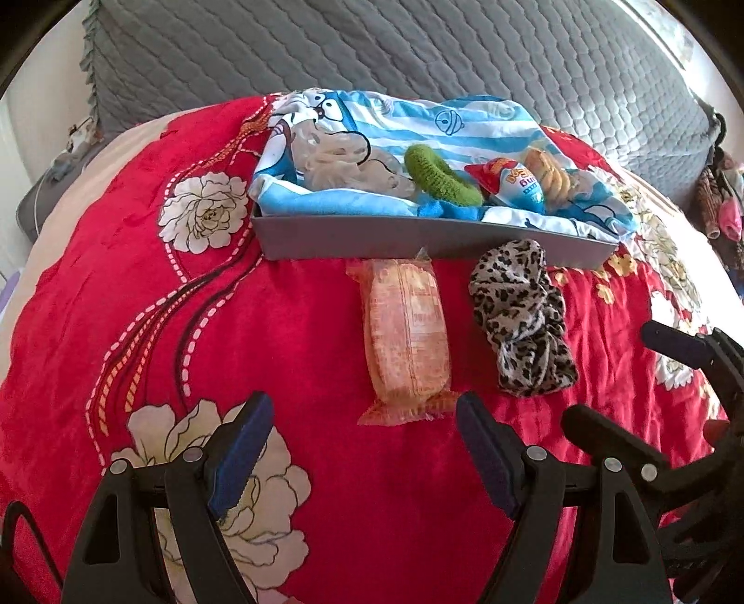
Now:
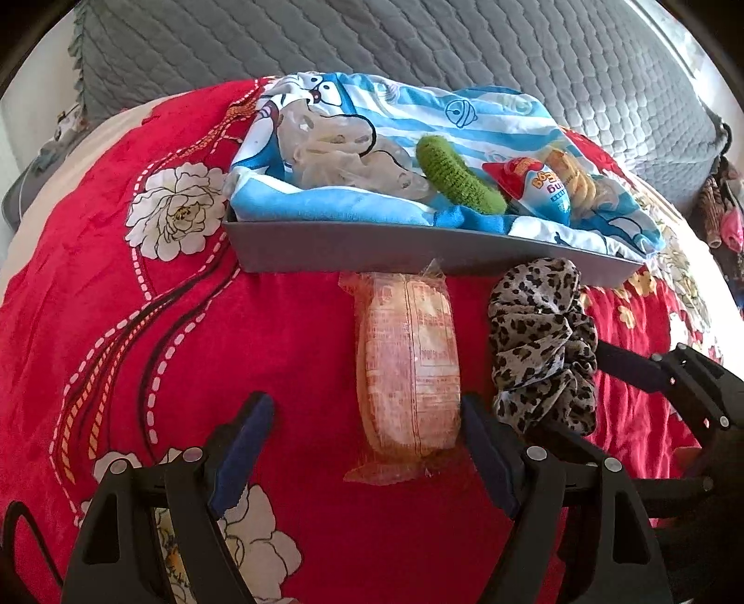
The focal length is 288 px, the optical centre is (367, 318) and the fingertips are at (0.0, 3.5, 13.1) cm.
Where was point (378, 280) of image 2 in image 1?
[376, 264]
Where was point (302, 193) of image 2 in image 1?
[313, 193]
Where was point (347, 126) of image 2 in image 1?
[347, 140]
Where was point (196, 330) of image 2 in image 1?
[226, 305]
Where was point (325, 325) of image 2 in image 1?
[335, 301]
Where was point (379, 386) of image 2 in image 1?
[382, 343]
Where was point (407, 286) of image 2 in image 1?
[399, 268]
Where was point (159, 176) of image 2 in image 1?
[186, 183]
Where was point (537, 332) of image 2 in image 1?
[517, 299]
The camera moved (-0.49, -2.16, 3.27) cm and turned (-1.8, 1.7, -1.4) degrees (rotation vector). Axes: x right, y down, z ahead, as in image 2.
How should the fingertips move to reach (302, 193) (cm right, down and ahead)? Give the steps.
In image 1: (313, 193)
Lens distortion: too large to triangulate
Depth by eye ≈ 11.6 cm
Right of the camera ≈ -2.9 cm
Down from the camera ≈ -5.5 cm
From the fingertips = (right, down, depth) − fingertips = (-2.9, -5.5, 11.6) − (0.0, 3.5, 13.1) = (-2.9, -9.0, -1.5) cm
Between the fingers? no
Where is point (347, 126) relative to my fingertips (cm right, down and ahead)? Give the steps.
In image 1: (347, 140)
Lens distortion: too large to triangulate
Depth by eye ≈ 12.7 cm
Right of the camera ≈ -1.1 cm
Down from the camera ≈ -10.1 cm
From the fingertips = (right, down, depth) − fingertips = (-1.1, -10.1, 12.7) − (0.0, 3.5, 13.1) = (-1.1, -13.6, -0.4) cm
Between the fingers? no
